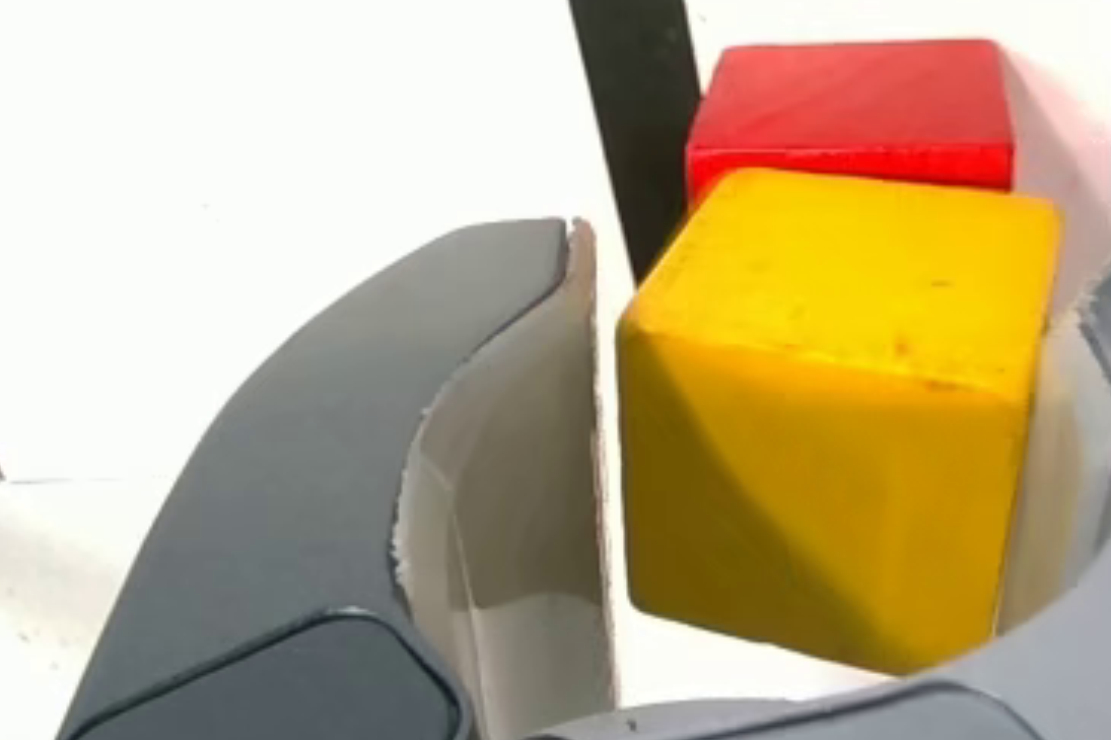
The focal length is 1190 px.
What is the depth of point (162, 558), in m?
0.080
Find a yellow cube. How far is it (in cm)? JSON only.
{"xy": [820, 418], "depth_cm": 11.0}
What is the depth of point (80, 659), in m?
0.307
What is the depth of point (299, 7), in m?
0.195
